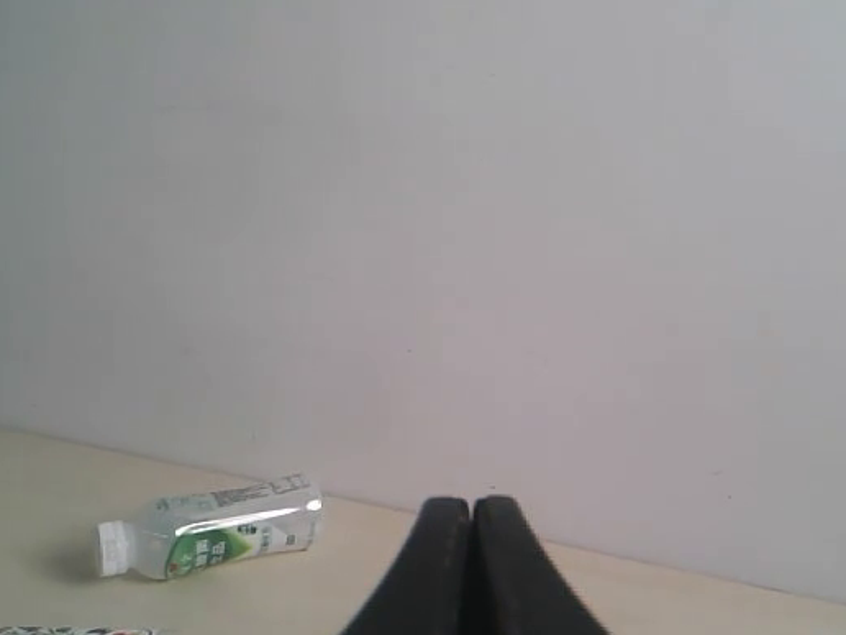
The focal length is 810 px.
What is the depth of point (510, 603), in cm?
8.6
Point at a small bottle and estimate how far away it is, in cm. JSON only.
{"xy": [191, 534], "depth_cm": 63.0}
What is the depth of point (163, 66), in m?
0.72
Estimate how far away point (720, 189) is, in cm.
64.0
